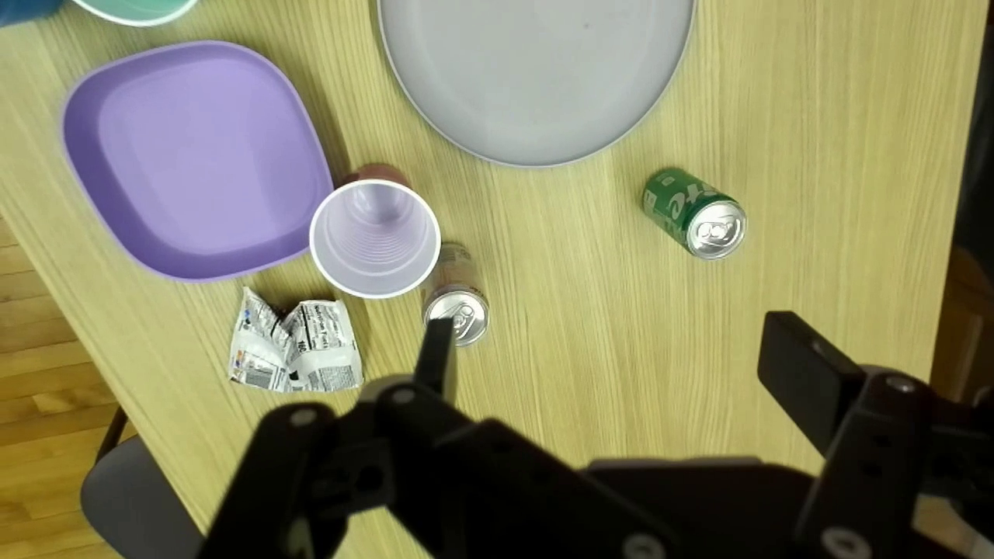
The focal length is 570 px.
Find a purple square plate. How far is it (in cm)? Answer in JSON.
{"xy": [195, 152], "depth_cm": 47.1}
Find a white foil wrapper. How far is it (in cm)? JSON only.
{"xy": [295, 355], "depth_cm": 52.9}
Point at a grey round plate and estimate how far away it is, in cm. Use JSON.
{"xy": [533, 76], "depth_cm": 49.5}
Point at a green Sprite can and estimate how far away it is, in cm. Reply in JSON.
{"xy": [699, 214], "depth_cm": 46.6}
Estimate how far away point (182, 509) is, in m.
0.94
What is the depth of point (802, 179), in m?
0.59
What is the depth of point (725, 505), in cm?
8.4
